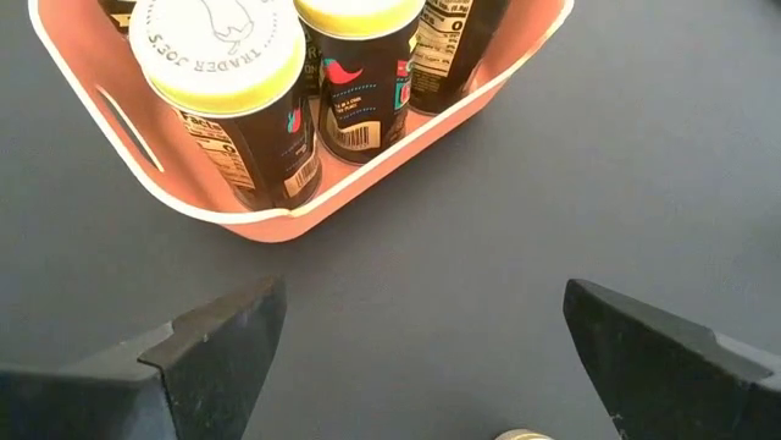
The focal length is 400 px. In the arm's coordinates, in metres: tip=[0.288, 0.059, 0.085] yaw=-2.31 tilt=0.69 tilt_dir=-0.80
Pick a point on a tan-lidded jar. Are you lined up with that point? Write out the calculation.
Tan-lidded jar: at (217, 48)
Where the gripper would land if it went straight down: (404, 319)
Gap right in the picture ≈ -0.062 m
Gap up in the picture ≈ 0.067 m
Picture right, in the arm's axes = (cos(yaw), sin(yaw)) = (cos(-2.31), sin(-2.31)) = (-0.674, -0.739)
Picture up, in the arm's axes = (-sin(yaw), cos(yaw)) = (0.739, -0.674)
Move = gap right × picture right + gap up × picture up = -0.062 × (-0.674, -0.739) + 0.067 × (0.739, -0.674) = (0.091, 0.001) m
Target = tip + move = (0.288, 0.059) + (0.091, 0.001) = (0.379, 0.060) m
Distance to move = √(0.091² + 0.001²) = 0.091 m
Lined up (within 0.02 m)? 0.091 ≥ 0.02, so no
